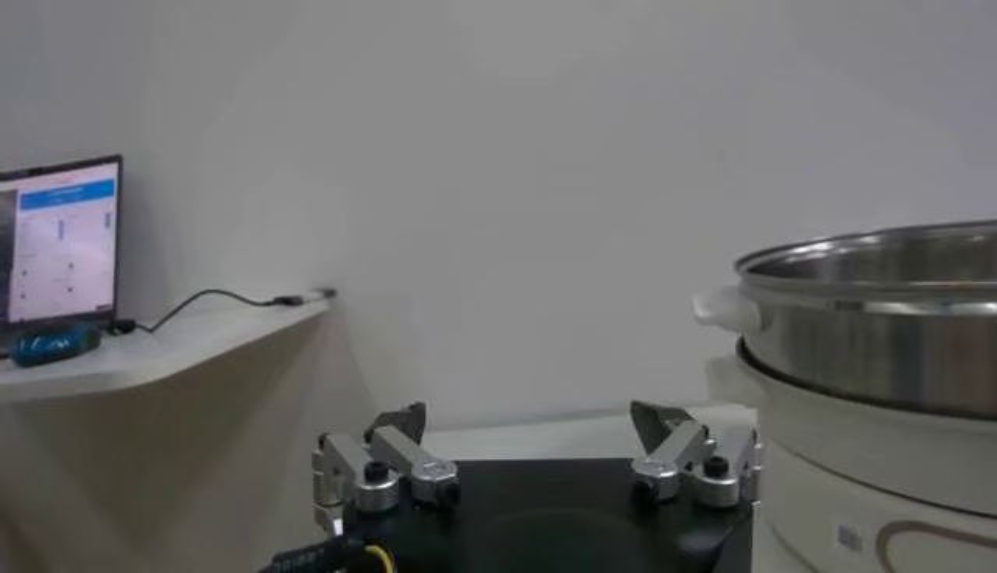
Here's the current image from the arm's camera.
Can you see whether the handle at pixel (722,307) or the monitor is farther from the camera?
The monitor.
Before I do anything, I need to know how wide the handle at pixel (722,307) is.
4.7 cm.
